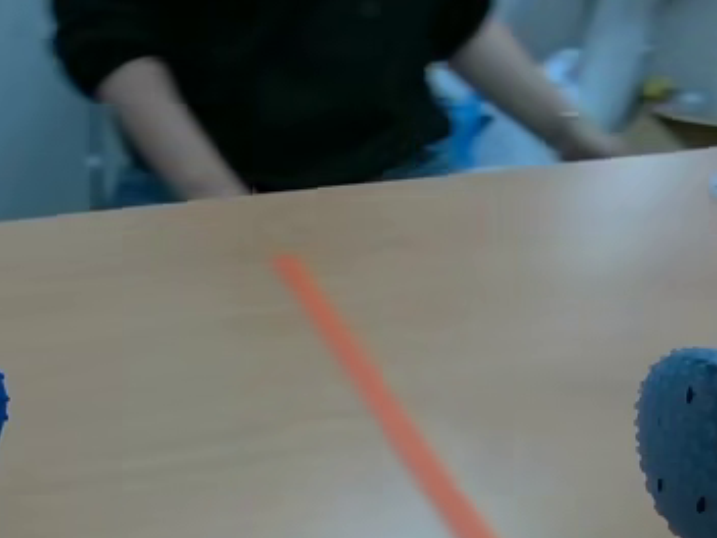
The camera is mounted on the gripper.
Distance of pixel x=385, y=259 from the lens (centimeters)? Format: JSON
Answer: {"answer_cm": 61.6}
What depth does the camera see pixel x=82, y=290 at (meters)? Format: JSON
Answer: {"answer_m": 0.527}
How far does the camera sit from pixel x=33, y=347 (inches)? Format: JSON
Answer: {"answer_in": 18.5}
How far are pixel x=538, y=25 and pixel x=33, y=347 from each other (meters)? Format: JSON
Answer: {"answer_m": 2.330}
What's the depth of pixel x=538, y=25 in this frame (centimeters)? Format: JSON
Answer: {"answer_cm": 254.7}
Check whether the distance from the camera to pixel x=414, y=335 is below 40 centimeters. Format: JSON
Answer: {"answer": false}
